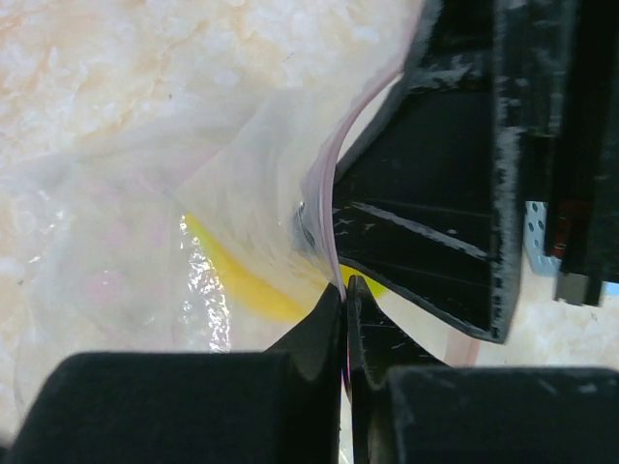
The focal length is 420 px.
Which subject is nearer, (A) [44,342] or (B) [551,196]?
(B) [551,196]

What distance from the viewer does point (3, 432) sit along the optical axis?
334 millimetres

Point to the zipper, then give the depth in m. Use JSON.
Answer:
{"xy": [321, 198], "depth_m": 0.127}

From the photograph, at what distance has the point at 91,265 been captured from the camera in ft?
1.137

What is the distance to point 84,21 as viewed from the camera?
0.365 metres

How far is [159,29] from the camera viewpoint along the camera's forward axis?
36.6 centimetres

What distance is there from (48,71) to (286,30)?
0.652 ft

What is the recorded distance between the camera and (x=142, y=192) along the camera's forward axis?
1.158 feet

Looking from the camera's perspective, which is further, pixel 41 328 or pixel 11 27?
pixel 11 27

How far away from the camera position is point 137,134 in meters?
0.357

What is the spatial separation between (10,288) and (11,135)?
0.399ft

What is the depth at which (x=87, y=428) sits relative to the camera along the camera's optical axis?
1.26 inches

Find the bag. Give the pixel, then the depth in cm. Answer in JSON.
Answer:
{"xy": [125, 193], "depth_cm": 35.2}

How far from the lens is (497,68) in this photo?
0.228ft

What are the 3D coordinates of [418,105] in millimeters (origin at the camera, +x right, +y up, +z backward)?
(25, 29, -94)

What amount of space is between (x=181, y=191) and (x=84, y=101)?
0.357ft

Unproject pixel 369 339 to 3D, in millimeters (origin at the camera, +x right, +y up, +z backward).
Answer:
(13, -23, -88)

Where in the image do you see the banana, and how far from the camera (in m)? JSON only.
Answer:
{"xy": [241, 280], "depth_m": 0.344}

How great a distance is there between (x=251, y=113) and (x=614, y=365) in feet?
1.280
